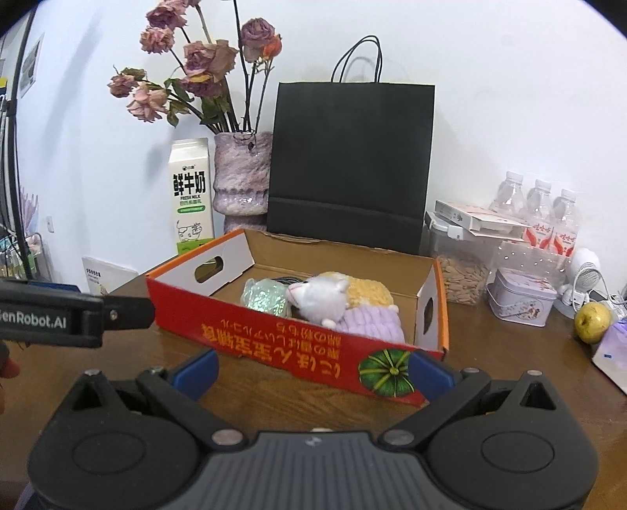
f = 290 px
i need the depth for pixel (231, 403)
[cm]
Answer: 23.6 cm
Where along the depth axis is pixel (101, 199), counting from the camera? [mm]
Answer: 758 mm
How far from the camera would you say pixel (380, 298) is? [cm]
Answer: 32.5 cm
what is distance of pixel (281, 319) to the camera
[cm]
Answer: 24.3 cm
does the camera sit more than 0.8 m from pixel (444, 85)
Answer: no
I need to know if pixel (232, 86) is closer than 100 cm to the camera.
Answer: yes
